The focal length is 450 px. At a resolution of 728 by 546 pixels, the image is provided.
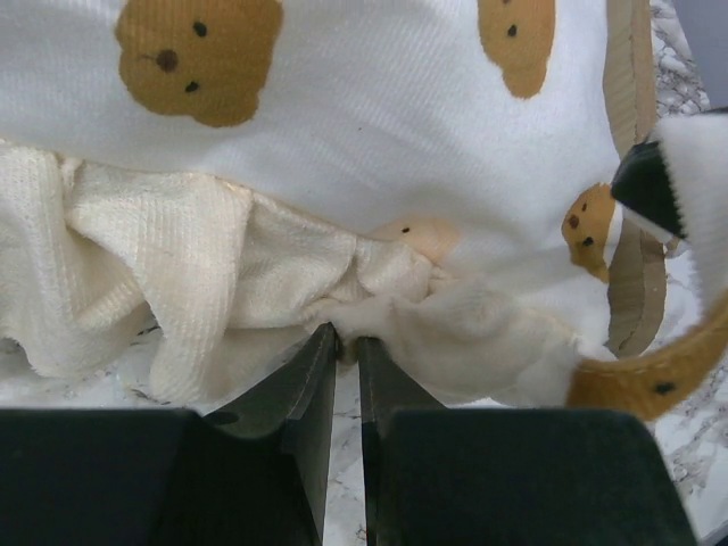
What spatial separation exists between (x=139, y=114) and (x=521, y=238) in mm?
109

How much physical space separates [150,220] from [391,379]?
3.18 inches

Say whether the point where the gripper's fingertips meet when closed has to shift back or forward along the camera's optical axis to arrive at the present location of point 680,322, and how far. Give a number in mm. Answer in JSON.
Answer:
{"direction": "forward", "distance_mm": 241}

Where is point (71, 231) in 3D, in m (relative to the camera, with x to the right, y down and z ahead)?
(-0.082, -0.013, 0.122)

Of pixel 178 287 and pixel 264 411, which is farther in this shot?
pixel 178 287

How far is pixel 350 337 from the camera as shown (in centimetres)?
13.4

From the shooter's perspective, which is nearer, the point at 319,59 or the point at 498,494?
the point at 498,494

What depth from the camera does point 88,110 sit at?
10.3cm

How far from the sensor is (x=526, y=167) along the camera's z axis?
124mm

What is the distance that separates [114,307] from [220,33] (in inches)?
3.27

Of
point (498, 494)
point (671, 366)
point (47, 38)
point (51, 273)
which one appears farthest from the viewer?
point (51, 273)

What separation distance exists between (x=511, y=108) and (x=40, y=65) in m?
0.111

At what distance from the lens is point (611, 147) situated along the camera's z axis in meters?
0.158

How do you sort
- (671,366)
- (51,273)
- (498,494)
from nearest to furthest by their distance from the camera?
(498,494), (671,366), (51,273)

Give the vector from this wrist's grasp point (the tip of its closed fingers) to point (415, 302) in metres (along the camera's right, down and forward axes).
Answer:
(0.022, -0.011, -0.007)

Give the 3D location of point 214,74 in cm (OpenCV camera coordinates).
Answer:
(-3.5, -4.7, 10.2)

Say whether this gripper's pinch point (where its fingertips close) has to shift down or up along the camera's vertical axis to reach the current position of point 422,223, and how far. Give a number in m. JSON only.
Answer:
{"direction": "up", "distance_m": 0.036}

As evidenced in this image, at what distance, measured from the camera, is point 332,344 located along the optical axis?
0.132 metres

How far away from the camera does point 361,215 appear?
132 mm

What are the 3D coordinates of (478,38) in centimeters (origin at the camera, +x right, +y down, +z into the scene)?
(2.7, -5.8, 10.6)

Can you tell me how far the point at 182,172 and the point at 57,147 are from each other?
0.030 meters

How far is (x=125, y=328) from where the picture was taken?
13.8cm

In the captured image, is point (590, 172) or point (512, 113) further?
point (590, 172)

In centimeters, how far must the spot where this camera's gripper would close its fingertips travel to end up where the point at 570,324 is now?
7.5

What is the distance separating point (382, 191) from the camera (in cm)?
12.4

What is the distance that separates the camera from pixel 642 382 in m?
0.070

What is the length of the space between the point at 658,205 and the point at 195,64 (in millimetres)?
102
